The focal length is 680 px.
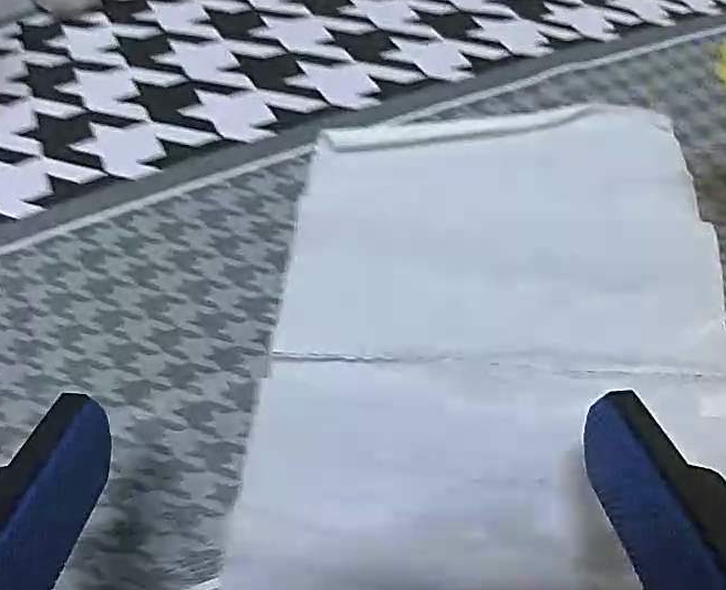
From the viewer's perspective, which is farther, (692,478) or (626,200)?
(626,200)

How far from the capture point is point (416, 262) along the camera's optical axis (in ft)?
0.558

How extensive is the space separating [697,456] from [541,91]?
0.131 meters

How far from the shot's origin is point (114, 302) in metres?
0.160

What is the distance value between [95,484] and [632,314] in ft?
0.419

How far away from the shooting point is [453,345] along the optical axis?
0.512 ft

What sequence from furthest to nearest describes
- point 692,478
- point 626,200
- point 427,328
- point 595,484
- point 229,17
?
point 229,17, point 626,200, point 427,328, point 595,484, point 692,478

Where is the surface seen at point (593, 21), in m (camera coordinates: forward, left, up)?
(0.245, -0.093, 0.106)

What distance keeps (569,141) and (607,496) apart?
0.123 m

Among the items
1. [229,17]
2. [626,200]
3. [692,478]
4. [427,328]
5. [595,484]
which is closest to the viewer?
[692,478]

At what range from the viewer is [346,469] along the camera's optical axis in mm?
138

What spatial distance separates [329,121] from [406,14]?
70mm

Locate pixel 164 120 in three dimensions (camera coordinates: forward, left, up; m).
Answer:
(0.201, 0.062, 0.054)

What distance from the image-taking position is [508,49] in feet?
0.752

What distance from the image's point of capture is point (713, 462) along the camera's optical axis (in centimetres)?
13.8

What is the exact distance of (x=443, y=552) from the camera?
0.128 metres

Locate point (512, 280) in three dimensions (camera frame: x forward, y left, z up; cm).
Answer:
(16.7, -3.7, 0.3)

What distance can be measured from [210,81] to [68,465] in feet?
0.502

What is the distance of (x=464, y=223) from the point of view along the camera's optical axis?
0.584 ft

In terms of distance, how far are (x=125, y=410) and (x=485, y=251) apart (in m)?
0.096

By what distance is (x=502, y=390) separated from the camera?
0.150 metres

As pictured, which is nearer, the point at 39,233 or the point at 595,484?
the point at 595,484
